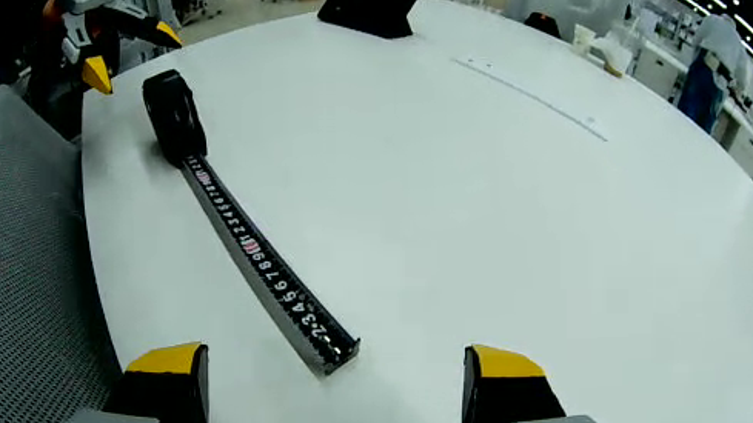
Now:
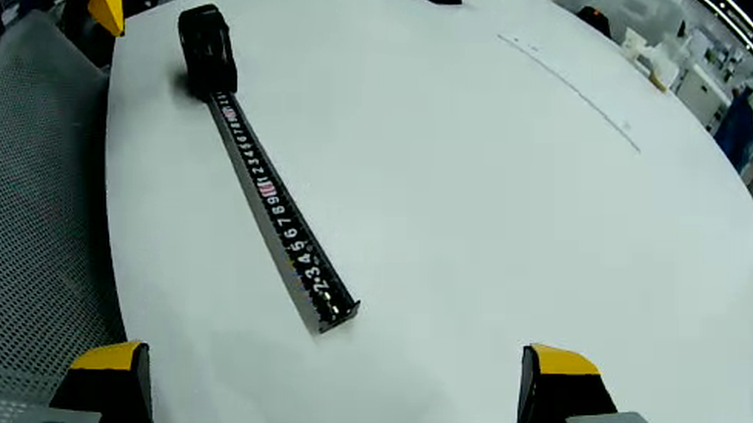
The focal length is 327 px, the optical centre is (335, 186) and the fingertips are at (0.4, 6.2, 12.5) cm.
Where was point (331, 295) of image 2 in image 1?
[331, 337]
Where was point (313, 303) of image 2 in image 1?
[314, 348]
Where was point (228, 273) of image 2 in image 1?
[226, 331]
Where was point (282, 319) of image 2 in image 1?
[286, 366]
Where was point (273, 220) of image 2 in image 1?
[261, 276]
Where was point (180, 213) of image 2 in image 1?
[170, 279]
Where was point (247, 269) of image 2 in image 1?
[244, 326]
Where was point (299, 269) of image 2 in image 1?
[295, 318]
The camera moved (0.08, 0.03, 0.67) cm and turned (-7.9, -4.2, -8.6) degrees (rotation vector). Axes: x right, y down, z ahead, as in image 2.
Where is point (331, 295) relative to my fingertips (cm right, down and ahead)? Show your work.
In image 1: (331, 337)
Lens distortion: too large to triangulate
Depth by eye ≈ 17.4 cm
Right of the camera ≈ -0.2 cm
Down from the camera ≈ 6.0 cm
From the fingertips = (right, down, depth) - fingertips = (-0.2, 6.0, 17.4) - (0.4, 6.2, 12.5) = (-0.6, -0.2, 4.9) cm
If I closed now, would that point be between the fingertips? no
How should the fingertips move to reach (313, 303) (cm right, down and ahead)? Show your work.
In image 1: (314, 348)
Lens distortion: too large to triangulate
Depth by eye ≈ 17.1 cm
Right of the camera ≈ -1.2 cm
Down from the camera ≈ 6.5 cm
From the fingertips = (right, down, depth) - fingertips = (-1.2, 6.5, 17.1) - (0.4, 6.2, 12.5) = (-1.6, 0.3, 4.6) cm
If I closed now, would that point be between the fingertips? no
